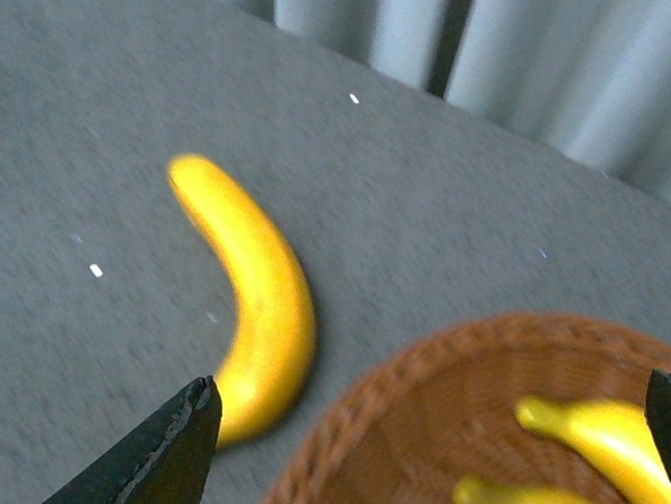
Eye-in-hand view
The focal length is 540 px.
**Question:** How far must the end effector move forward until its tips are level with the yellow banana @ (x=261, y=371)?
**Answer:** 11.9 cm

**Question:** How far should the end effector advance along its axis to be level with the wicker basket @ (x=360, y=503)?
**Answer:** 7.5 cm

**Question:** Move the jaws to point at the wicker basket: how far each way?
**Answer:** left 1.4 cm / down 13.7 cm

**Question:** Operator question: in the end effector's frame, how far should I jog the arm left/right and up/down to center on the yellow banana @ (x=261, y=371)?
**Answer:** left 6.2 cm / down 10.0 cm

